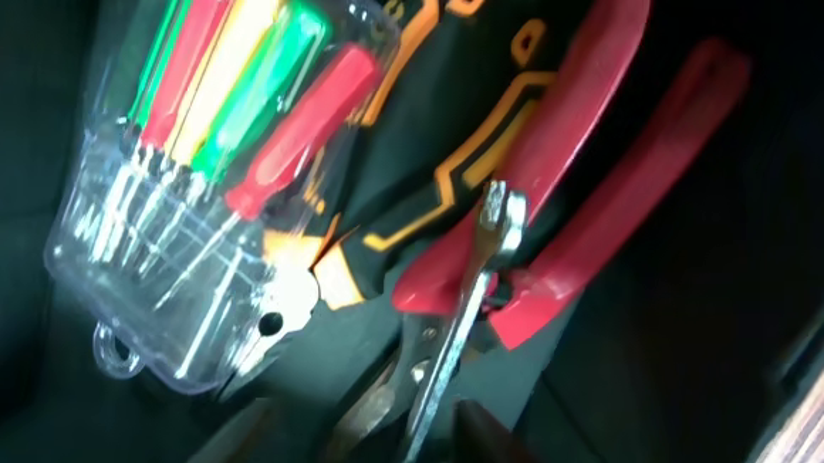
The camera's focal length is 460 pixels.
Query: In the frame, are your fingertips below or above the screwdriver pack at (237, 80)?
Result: Below.
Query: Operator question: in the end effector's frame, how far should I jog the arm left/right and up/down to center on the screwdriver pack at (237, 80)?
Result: 32 mm left / 61 mm up.
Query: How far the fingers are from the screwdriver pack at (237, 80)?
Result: 86 mm.
